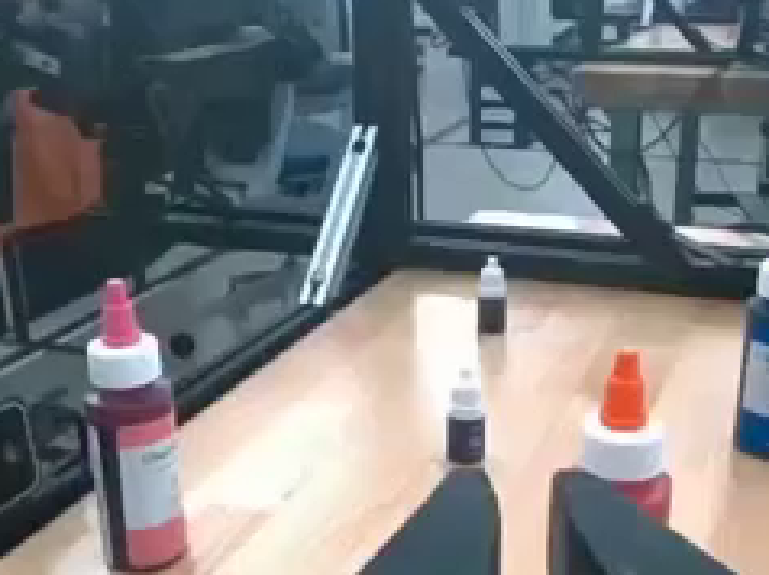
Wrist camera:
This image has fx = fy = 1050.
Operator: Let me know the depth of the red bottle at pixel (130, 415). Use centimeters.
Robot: roughly 40.4 cm
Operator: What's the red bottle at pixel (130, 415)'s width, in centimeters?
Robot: roughly 3.3 cm
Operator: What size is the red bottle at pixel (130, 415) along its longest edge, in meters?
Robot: roughly 0.118 m
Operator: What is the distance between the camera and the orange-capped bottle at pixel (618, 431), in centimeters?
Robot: roughly 32.7 cm
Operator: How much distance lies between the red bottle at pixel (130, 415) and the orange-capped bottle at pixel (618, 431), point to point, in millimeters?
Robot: roughly 190 mm
